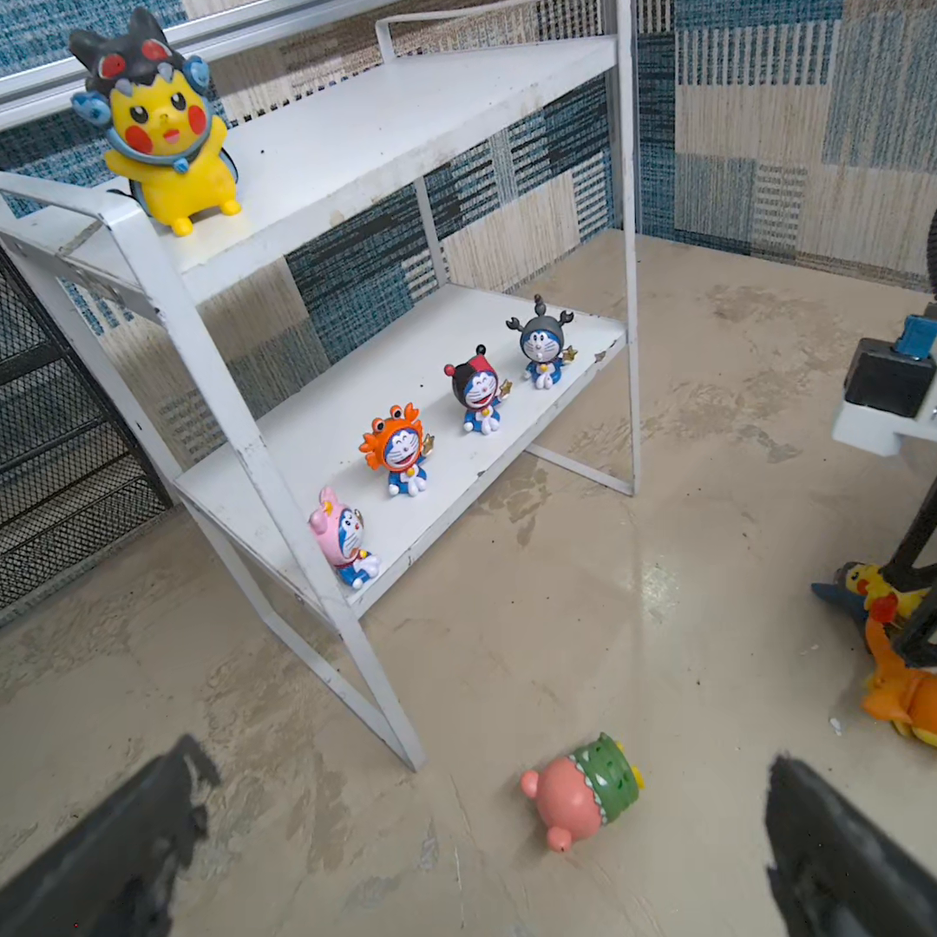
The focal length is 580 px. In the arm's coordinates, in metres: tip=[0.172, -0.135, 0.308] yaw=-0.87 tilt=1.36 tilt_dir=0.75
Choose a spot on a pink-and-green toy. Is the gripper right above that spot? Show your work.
Pink-and-green toy: pixel (587, 785)
Spot straight below the gripper: below the image
Gap right in the image: about 0.010 m
Gap up in the image: about 0.108 m
Image right, in the arm's axes = (cos(yaw), sin(yaw)) = (cos(-0.87), sin(-0.87)) = (0.645, -0.764)
Image up, in the arm's axes = (-sin(yaw), cos(yaw)) = (0.764, 0.645)
Move = gap right * image right + gap up * image up = 0.010 * (0.645, -0.764) + 0.108 * (0.764, 0.645) = (0.089, 0.062) m
Goal = tip + move = (0.172, -0.135) + (0.089, 0.062) = (0.261, -0.073) m
Length of the move = sqrt(0.089^2 + 0.062^2) = 0.108 m
Lined up (within 0.02 m)? 0.108 >= 0.02, so no
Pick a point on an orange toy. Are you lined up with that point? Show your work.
Orange toy: pixel (934, 709)
Spot straight below the gripper: below the image
Gap right in the image: about 0.208 m
Gap up in the image: about 0.128 m
Image right, in the arm's axes = (cos(yaw), sin(yaw)) = (cos(-0.87), sin(-0.87)) = (0.645, -0.764)
Image up, in the arm's axes = (-sin(yaw), cos(yaw)) = (0.764, 0.645)
Move = gap right * image right + gap up * image up = 0.208 * (0.645, -0.764) + 0.128 * (0.764, 0.645) = (0.232, -0.076) m
Goal = tip + move = (0.172, -0.135) + (0.232, -0.076) = (0.404, -0.211) m
Length of the move = sqrt(0.232^2 + (-0.076)^2) = 0.244 m
Lined up (within 0.02 m)? 0.244 >= 0.02, so no
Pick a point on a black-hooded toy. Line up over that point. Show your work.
Black-hooded toy: pixel (547, 351)
Spot straight below the gripper: below the image
Gap right in the image: about 0.027 m
Gap up in the image: about 0.297 m
Image right, in the arm's axes = (cos(yaw), sin(yaw)) = (cos(-0.87), sin(-0.87)) = (0.645, -0.764)
Image up, in the arm's axes = (-sin(yaw), cos(yaw)) = (0.764, 0.645)
Move = gap right * image right + gap up * image up = 0.027 * (0.645, -0.764) + 0.297 * (0.764, 0.645) = (0.244, 0.171) m
Goal = tip + move = (0.172, -0.135) + (0.244, 0.171) = (0.416, 0.036) m
Length of the move = sqrt(0.244^2 + 0.171^2) = 0.298 m
Lined up before moving (within 0.02 m)? 0.298 >= 0.02, so no
